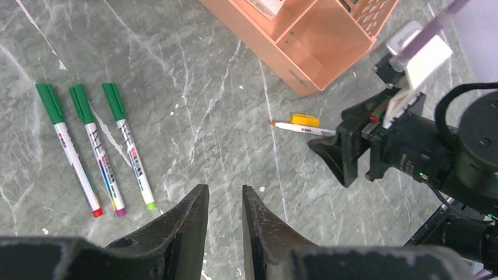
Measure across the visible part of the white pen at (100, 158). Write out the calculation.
True size ≈ 13.9 cm
Edge pixels: (75, 85), (120, 216)
Size in pixels = √((120 − 75)² + (216 − 85)²) = 139 px
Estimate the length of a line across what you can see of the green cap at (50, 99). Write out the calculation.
True size ≈ 3.9 cm
Edge pixels: (43, 83), (60, 122)
Size in pixels = √((60 − 43)² + (122 − 83)²) = 43 px
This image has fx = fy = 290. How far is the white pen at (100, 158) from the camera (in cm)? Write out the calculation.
Depth = focal length × true size ÷ size in pixels = 290 × 13.9 ÷ 139 = 29.0 cm
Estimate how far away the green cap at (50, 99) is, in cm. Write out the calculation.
Depth = focal length × true size ÷ size in pixels = 290 × 3.9 ÷ 43 = 26.3 cm
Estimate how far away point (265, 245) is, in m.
0.071
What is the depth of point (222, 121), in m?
0.349
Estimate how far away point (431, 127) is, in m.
0.260
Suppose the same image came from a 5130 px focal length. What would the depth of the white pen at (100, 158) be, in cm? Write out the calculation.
Depth = focal length × true size ÷ size in pixels = 5130 × 13.9 ÷ 139 = 513.0 cm
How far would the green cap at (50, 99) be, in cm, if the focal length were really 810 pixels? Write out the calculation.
Depth = focal length × true size ÷ size in pixels = 810 × 3.9 ÷ 43 = 73.5 cm
